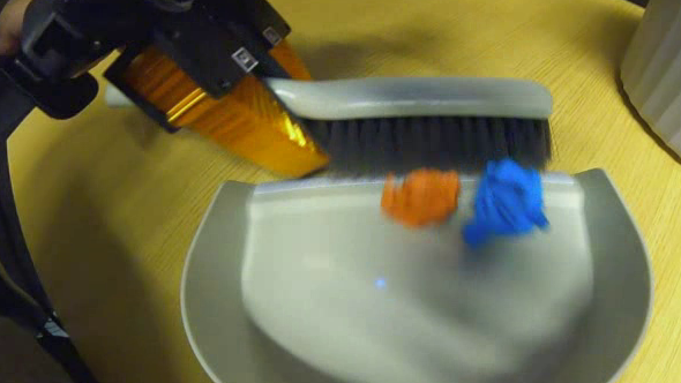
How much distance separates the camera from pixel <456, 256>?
17.4 cm.
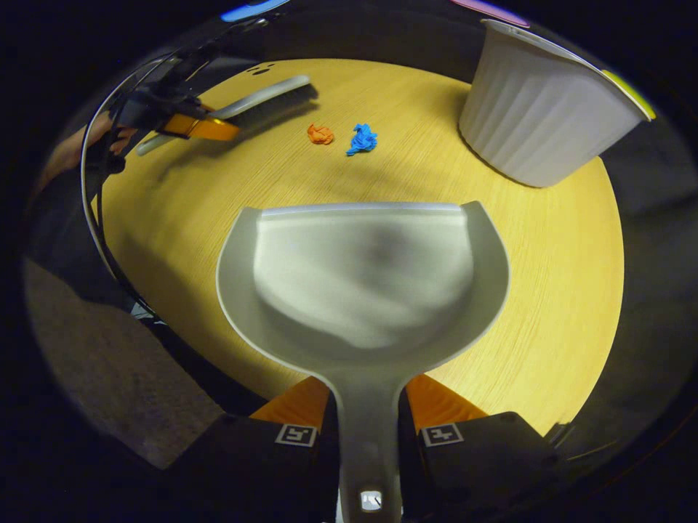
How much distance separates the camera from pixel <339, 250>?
18.8 cm.
